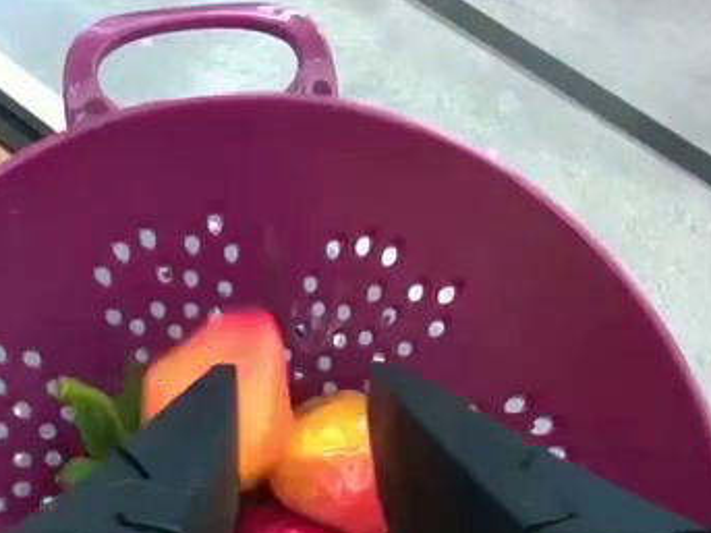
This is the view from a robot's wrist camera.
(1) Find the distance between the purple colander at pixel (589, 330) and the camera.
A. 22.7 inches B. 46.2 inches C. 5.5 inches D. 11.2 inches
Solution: C
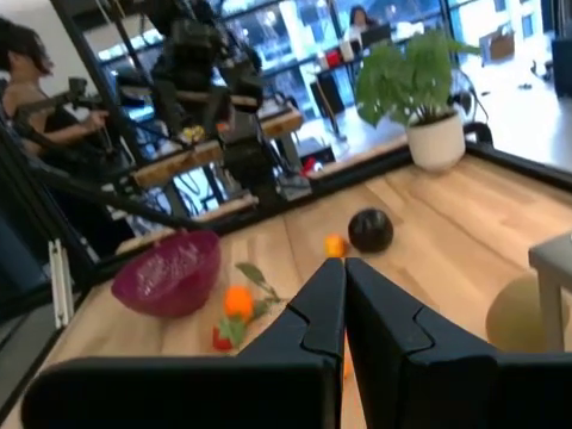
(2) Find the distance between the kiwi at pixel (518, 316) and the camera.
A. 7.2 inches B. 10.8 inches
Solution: B
